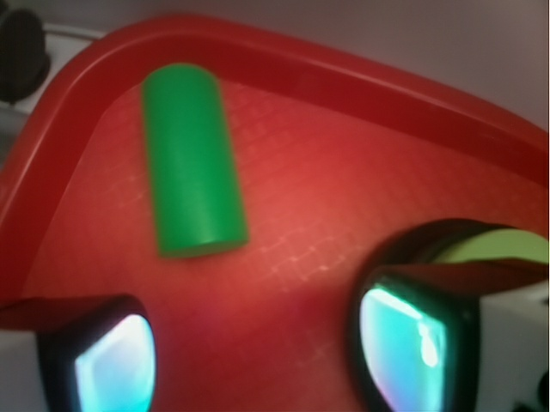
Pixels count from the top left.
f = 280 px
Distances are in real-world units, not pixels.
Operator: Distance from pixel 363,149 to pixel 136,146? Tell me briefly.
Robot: The distance of pixel 136,146 from pixel 363,149 is about 3.6 in.
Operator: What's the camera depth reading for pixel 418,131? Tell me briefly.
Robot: Measured from the camera, pixel 418,131 is 4.6 in away.
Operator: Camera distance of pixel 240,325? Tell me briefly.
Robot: The camera depth at pixel 240,325 is 3.8 in.
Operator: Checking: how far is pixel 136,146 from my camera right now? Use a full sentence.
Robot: The estimated depth of pixel 136,146 from the camera is 4.4 in.
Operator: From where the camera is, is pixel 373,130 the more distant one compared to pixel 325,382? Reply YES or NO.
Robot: YES
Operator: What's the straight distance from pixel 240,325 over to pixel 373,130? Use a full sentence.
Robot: Taking depth into account, pixel 240,325 and pixel 373,130 are 3.7 in apart.
